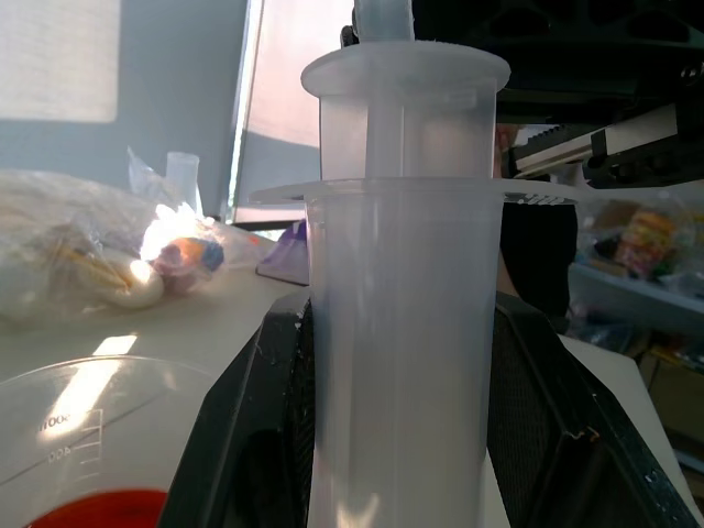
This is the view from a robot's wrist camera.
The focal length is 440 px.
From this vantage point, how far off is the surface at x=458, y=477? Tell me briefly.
Depth: 8.3 centimeters.
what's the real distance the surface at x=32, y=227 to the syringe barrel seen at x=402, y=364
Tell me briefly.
They're about 46.1 centimeters apart.
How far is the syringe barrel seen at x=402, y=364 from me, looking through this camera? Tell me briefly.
Around 7.8 centimeters.
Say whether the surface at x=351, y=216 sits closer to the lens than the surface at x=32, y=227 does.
Yes
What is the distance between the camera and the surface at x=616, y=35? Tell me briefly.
Maybe 7.4 centimeters.
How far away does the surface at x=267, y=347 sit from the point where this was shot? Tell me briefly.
Depth: 7.3 centimeters.
